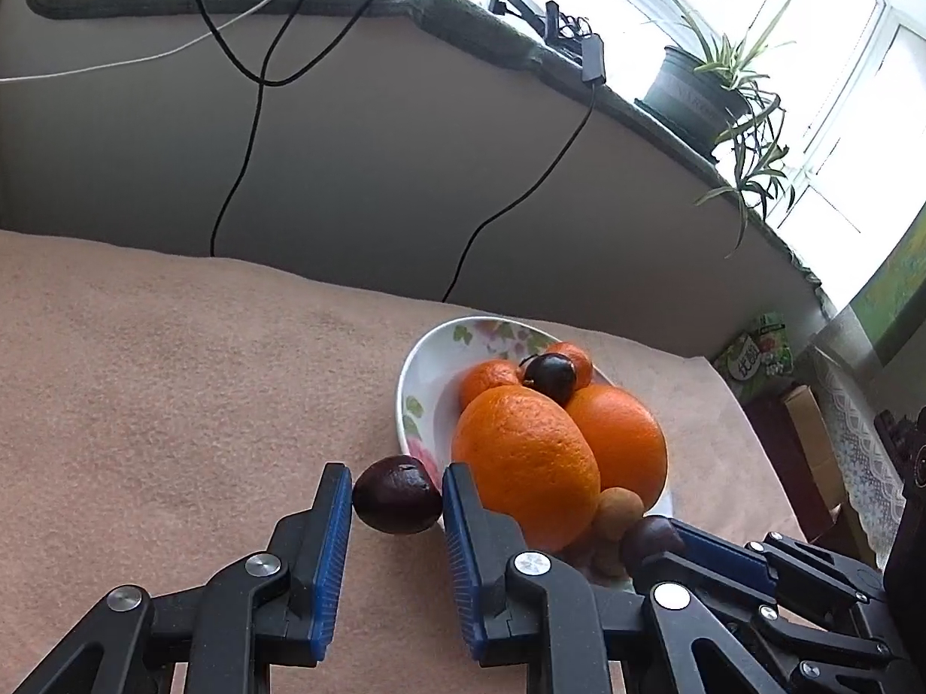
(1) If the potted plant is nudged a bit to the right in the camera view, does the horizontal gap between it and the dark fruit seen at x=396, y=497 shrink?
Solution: no
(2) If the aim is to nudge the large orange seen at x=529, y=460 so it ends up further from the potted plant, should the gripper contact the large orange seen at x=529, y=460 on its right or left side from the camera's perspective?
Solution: right
